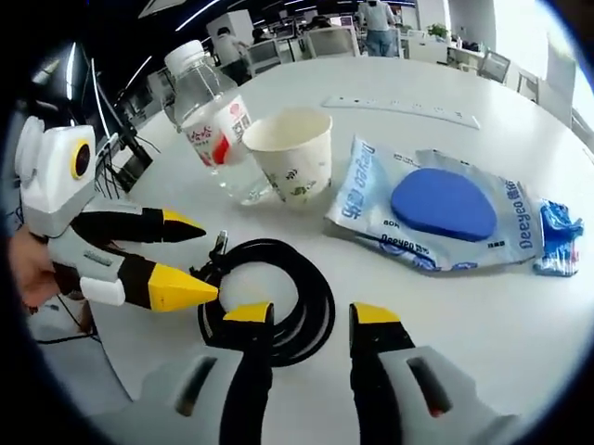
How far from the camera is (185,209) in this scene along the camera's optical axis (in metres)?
0.238

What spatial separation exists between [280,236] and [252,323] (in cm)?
10.3

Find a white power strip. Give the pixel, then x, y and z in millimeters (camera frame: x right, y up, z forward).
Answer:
[399, 107], at (161, 189, 277)

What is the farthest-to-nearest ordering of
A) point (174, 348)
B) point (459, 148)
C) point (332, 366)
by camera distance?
point (459, 148)
point (174, 348)
point (332, 366)

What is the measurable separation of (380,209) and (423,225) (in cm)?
4.1

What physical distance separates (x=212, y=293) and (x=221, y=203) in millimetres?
139

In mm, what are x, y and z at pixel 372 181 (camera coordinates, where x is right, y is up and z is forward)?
(61, 32, 176)

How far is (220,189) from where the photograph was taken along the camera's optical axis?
24.1 cm

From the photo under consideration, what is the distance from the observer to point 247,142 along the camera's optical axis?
14.2 cm

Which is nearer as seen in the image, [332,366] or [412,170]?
[332,366]

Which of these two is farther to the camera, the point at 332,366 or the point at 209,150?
the point at 209,150

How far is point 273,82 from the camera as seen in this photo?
0.537 meters

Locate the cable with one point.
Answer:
[274,297]

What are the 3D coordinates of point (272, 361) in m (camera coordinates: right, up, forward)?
(-0.025, -0.103, 0.109)

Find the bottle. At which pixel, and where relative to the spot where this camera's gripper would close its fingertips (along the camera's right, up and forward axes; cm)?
[209,125], offset (-8.7, 12.4, -0.2)

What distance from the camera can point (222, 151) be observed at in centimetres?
14.6

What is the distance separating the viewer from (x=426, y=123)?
23.7 cm

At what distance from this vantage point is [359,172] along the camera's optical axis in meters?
0.172

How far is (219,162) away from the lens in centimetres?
15.6

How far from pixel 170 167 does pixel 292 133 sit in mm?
338
